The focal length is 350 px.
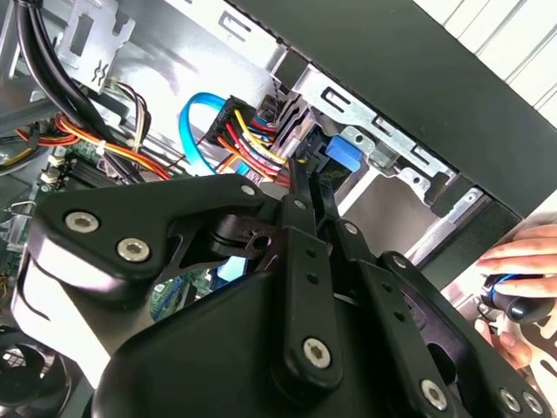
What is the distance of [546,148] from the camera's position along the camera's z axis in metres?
0.14

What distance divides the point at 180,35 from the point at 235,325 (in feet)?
0.89

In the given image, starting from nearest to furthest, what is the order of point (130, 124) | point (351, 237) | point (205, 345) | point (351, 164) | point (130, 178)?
point (205, 345), point (351, 237), point (351, 164), point (130, 178), point (130, 124)

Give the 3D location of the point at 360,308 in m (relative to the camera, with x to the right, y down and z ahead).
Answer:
(0.022, 0.027, 0.091)

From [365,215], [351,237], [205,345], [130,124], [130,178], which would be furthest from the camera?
[130,124]

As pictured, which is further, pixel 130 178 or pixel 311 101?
pixel 130 178

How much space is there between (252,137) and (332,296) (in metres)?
0.13

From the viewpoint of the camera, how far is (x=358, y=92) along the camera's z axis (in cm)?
13.1

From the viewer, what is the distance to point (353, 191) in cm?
17.2

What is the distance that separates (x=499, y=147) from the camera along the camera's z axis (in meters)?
0.14

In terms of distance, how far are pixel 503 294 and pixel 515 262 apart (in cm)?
4.3

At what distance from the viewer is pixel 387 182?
0.27 metres

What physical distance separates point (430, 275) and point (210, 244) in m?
0.12

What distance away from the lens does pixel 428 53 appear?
0.12 meters

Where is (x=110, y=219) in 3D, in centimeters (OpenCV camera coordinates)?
(-3.6, 0.3, 7.5)

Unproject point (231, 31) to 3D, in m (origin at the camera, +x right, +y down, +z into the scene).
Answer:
(-0.017, -0.063, 0.124)

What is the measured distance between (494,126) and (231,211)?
0.11 meters

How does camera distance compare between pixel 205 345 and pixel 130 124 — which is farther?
pixel 130 124

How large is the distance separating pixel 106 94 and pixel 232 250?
24.6 centimetres

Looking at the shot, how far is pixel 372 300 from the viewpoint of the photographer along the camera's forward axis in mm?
87

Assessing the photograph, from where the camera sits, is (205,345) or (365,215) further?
(365,215)

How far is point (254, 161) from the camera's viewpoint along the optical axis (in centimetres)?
18.2

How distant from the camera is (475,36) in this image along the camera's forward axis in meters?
0.28
